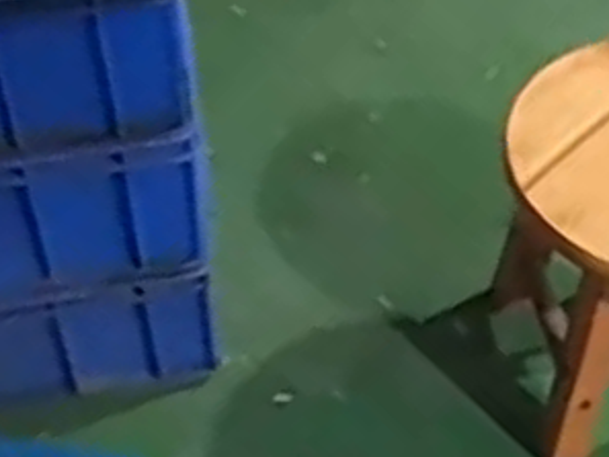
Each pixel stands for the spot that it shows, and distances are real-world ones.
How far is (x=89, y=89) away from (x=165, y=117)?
60mm

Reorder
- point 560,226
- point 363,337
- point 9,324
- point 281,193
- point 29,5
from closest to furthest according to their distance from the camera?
1. point 29,5
2. point 560,226
3. point 9,324
4. point 363,337
5. point 281,193

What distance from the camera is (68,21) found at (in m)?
0.827

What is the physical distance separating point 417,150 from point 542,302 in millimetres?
227

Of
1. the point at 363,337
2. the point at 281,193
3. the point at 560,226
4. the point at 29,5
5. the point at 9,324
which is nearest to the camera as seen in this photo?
the point at 29,5

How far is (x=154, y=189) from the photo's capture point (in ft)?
3.111

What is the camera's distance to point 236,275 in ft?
4.196

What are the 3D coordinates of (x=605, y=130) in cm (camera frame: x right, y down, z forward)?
(22.0, -7.2, 98.0)

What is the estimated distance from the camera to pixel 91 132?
2.944ft

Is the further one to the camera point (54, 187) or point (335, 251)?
point (335, 251)

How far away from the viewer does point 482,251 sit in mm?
1312

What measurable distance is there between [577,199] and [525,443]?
0.264 meters

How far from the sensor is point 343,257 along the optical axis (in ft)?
4.263

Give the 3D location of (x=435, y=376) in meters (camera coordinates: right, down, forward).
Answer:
(0.109, 0.123, 1.124)

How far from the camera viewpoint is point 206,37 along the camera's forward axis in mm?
1486

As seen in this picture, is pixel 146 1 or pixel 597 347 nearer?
pixel 146 1

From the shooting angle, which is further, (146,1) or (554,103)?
(554,103)

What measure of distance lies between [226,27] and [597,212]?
0.680 m

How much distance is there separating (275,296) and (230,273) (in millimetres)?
48

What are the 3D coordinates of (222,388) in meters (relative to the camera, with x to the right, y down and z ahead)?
(-0.068, 0.133, 1.140)

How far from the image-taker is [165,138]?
921 mm

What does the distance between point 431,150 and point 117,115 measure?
1.535 feet

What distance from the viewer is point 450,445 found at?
1.095 m
